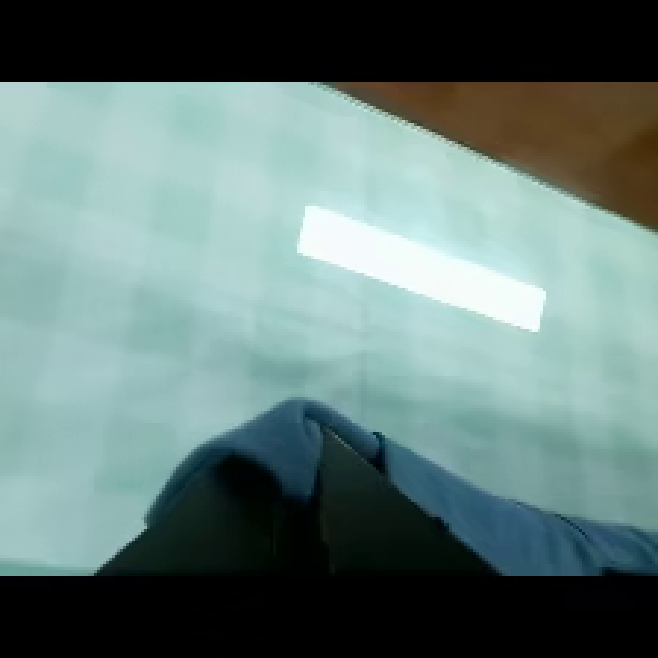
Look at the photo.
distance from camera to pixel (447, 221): 22.5 inches
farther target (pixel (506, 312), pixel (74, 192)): pixel (506, 312)
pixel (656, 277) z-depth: 26.7 inches
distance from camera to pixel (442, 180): 23.2 inches
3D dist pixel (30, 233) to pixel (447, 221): 12.7 inches
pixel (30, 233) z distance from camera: 15.8 inches
